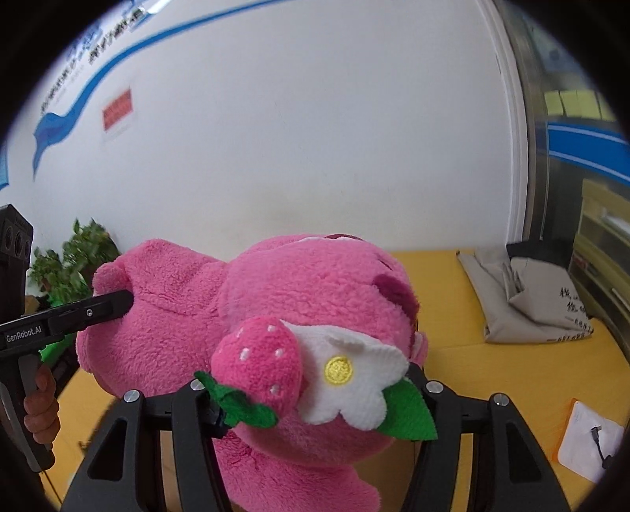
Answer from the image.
(1) Which of these two is further from the camera: the point at x=471, y=220, the point at x=117, y=195? Return JSON.
Solution: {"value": "point at x=117, y=195"}
(2) Which of these two is further from the camera: the point at x=317, y=162, the point at x=235, y=385? Return JSON.
Solution: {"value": "point at x=317, y=162"}
(3) Which of these two is further from the camera: the point at x=178, y=355, the point at x=379, y=96? Return JSON.
Solution: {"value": "point at x=379, y=96"}
(4) is the point at x=394, y=183 closer than 25 centimetres to the camera
Return JSON.
Solution: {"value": false}
(5) Taking depth into account, what's the distance between the point at x=178, y=355 and the point at x=471, y=220, in centimetres? No need to be exact. Return JSON.
Solution: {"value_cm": 79}
